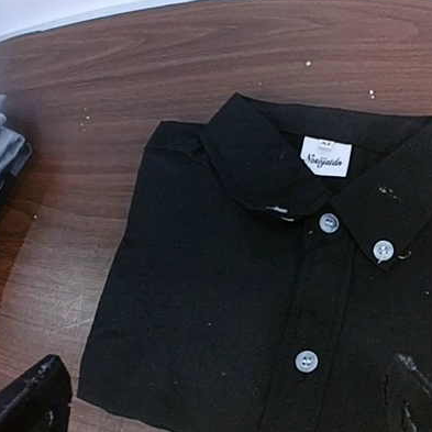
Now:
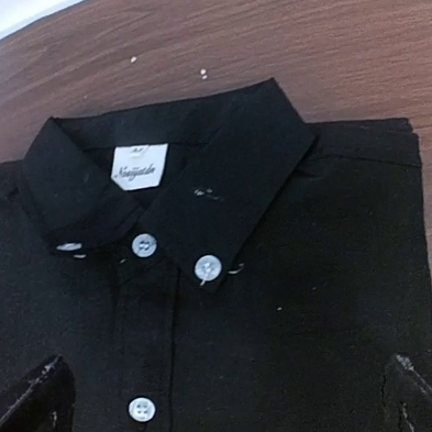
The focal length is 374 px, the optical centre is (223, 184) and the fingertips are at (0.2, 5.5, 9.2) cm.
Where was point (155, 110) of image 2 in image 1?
[340, 114]
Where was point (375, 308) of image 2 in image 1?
out of view
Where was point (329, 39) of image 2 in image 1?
out of view
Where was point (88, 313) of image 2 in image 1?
[267, 272]
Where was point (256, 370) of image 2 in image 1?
[403, 339]
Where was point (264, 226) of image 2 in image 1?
[427, 227]
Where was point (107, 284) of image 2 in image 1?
[290, 249]
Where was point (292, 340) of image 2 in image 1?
out of view
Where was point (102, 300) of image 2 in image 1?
[284, 263]
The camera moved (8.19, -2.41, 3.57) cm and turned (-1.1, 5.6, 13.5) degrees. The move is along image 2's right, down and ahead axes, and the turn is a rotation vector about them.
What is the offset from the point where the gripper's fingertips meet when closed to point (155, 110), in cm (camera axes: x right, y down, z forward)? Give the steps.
In image 1: (340, 114)
Lens distortion: small
Corrected for the turn = (340, 114) rotated by (1.1, -5.6, -13.5) degrees = (282, 88)
Shift in x = 282 - 155 = 127 px
Pixels from centre = 282 - 223 = 59 px
Depth = (focal length * move right - pixels from centre * move ahead) / shift = (374 * 8.19 - 59 * 3.57) / 127 = (3063.06 - 210.63) / 127 = 2852.43 / 127 = 22.5 cm
Right of the camera ≈ -4.1 cm
Down from the camera ≈ -4.6 cm
Offset = (right, down, depth) - fingertips = (-4.1, -4.6, 22.5) - (0.2, 5.5, 9.2) = (-4.3, -10.1, 13.3) cm
Between the fingers? no
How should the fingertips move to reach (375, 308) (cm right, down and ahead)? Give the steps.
In image 1: out of view, so can't triangulate
Depth by eye ≈ 15.2 cm
Right of the camera ≈ 6.9 cm
Down from the camera ≈ 5.5 cm
Offset = (right, down, depth) - fingertips = (6.9, 5.5, 15.2) - (0.2, 5.5, 9.2) = (6.7, 0.0, 6.0) cm
Between the fingers? no
